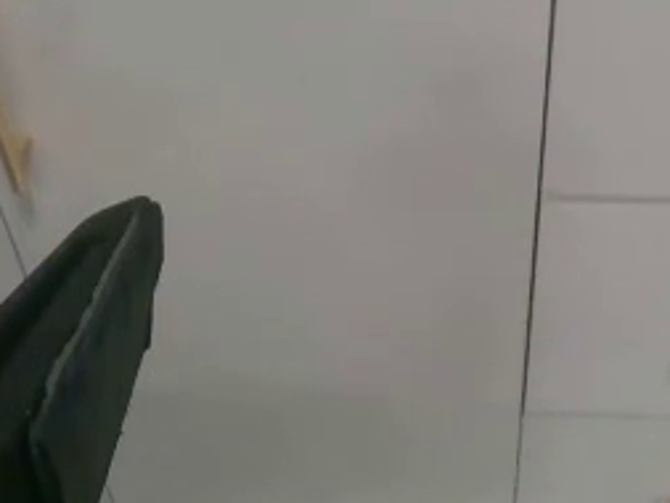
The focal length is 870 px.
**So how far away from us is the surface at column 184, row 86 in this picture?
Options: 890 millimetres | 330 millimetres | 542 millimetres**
542 millimetres

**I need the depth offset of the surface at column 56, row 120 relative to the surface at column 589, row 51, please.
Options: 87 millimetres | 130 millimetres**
87 millimetres

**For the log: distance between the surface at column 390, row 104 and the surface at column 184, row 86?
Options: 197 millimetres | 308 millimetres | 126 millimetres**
126 millimetres

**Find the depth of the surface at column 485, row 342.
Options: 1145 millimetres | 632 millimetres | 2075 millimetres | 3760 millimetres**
632 millimetres

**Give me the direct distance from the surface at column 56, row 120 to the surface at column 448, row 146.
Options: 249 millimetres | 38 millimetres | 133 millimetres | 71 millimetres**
249 millimetres

